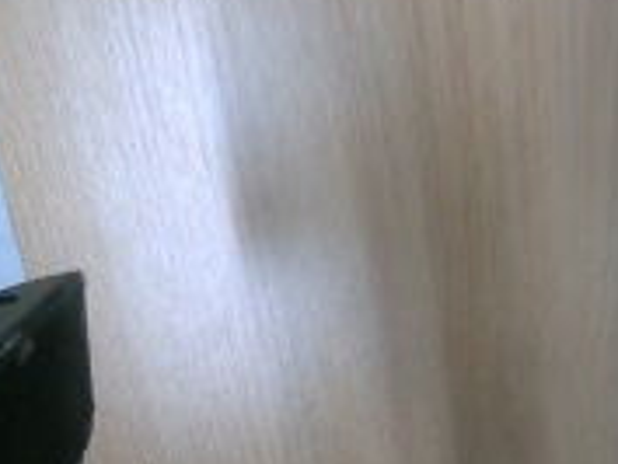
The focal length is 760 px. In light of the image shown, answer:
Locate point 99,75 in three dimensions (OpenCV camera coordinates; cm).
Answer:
(-3.9, -2.9, 14.3)

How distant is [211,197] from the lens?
0.480 ft

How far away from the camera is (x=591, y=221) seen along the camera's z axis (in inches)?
5.48

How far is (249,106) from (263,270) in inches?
1.23

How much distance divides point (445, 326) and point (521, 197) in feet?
0.09

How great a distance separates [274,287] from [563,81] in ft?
0.21

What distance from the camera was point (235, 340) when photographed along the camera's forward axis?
15.2cm

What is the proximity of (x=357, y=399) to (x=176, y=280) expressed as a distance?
4.4 cm

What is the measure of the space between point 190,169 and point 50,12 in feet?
0.12

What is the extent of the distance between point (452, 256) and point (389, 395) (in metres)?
0.03

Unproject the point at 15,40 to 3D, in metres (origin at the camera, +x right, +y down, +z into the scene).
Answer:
(-0.054, -0.035, 0.143)

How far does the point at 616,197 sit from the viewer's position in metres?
0.14

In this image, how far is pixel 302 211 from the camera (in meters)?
0.14

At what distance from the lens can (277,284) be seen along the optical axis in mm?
149

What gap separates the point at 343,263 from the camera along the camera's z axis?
0.15m

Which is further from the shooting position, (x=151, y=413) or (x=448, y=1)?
(x=151, y=413)

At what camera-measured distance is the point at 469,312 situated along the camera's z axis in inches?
5.73

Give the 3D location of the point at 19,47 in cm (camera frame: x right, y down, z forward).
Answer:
(-5.4, -3.4, 14.4)

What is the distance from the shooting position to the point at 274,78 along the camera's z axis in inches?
5.51
